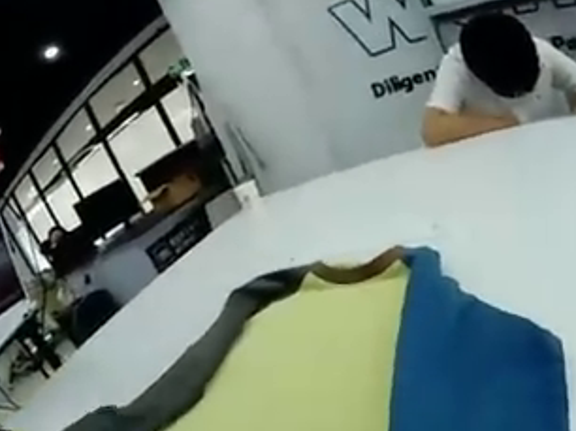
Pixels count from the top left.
Please verify whether the lens is less than 50 inches from the surface at (183, 27). Reply YES or NO. -> NO.
what depth is the surface at (98, 347) at -> 26.3 inches.
I need to know which of the surface at (300, 307) and the surface at (172, 411) is farther from the camera. -> The surface at (300, 307).
Next: depth of the surface at (213, 268) minus depth of the surface at (441, 234). -> 12.2 inches.
I need to know if the surface at (128, 106) is closer than 100 inches to the camera. Reply YES or NO. -> NO.
